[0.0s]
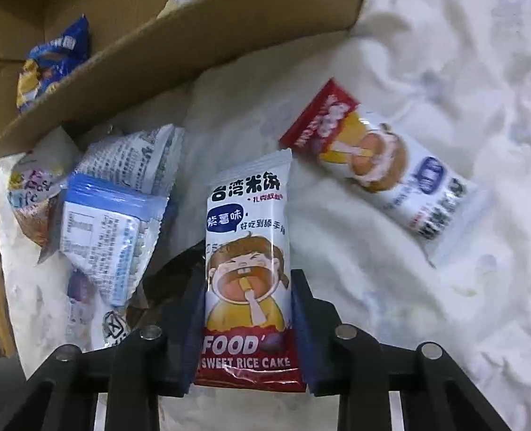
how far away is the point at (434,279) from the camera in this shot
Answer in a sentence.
The camera is separated from the point at (434,279) by 4.5 inches.
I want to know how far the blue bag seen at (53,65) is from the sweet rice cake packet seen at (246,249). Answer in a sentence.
The direct distance between the blue bag seen at (53,65) and the sweet rice cake packet seen at (246,249) works out to 8.6 inches.
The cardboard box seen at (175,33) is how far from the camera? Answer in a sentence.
Relative to the camera, the cardboard box seen at (175,33) sits at a depth of 3.8 inches.
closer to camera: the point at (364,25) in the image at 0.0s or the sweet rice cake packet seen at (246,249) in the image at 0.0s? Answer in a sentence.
Of the point at (364,25) in the image at 0.0s and the sweet rice cake packet seen at (246,249) in the image at 0.0s, the lower depth value goes to the sweet rice cake packet seen at (246,249) in the image at 0.0s.
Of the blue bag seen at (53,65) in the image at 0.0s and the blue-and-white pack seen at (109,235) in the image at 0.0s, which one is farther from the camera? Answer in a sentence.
Of the blue-and-white pack seen at (109,235) in the image at 0.0s and the blue bag seen at (53,65) in the image at 0.0s, the more remote from the camera is the blue bag.
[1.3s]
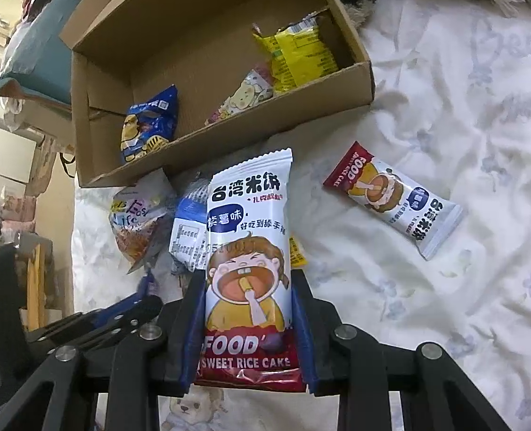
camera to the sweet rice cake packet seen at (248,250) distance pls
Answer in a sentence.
The sweet rice cake packet seen at (248,250) appears at a camera distance of 4.4 inches.
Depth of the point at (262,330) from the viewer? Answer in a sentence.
From the viewpoint of this photo, the point at (262,330) is 3.8 inches away.
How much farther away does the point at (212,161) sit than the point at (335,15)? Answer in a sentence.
The distance from the camera to the point at (212,161) exceeds that to the point at (335,15) by 4.3 inches.
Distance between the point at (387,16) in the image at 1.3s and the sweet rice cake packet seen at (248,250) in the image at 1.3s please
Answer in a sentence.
The 3D distance between the point at (387,16) in the image at 1.3s and the sweet rice cake packet seen at (248,250) in the image at 1.3s comes to 11.0 inches.
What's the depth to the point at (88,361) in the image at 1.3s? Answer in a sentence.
The point at (88,361) in the image at 1.3s has a depth from the camera of 2.6 inches.
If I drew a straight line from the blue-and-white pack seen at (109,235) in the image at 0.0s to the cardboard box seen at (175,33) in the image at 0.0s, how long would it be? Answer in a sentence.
Measured in 3D, the distance from the blue-and-white pack seen at (109,235) in the image at 0.0s to the cardboard box seen at (175,33) in the image at 0.0s is 3.8 inches.
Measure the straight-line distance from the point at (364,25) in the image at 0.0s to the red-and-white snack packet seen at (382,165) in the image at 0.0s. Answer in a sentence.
Going straight from the point at (364,25) in the image at 0.0s to the red-and-white snack packet seen at (382,165) in the image at 0.0s covers 3.5 inches.
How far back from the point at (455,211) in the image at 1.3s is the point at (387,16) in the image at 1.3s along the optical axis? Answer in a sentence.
Seen from the camera, the point at (387,16) in the image at 1.3s lies further off than the point at (455,211) in the image at 1.3s by about 2.2 inches.
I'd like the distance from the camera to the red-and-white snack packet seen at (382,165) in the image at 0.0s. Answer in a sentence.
The image puts the red-and-white snack packet seen at (382,165) in the image at 0.0s at a depth of 4.7 inches.
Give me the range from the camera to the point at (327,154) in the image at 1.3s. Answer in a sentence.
The estimated depth of the point at (327,154) in the image at 1.3s from the camera is 9.2 inches.
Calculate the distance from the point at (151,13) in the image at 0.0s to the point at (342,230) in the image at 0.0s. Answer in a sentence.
The straight-line distance between the point at (151,13) in the image at 0.0s and the point at (342,230) in the image at 0.0s is 8.1 inches.
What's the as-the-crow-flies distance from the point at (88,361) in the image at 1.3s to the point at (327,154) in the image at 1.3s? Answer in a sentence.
The Euclidean distance from the point at (88,361) in the image at 1.3s to the point at (327,154) in the image at 1.3s measures 8.6 inches.
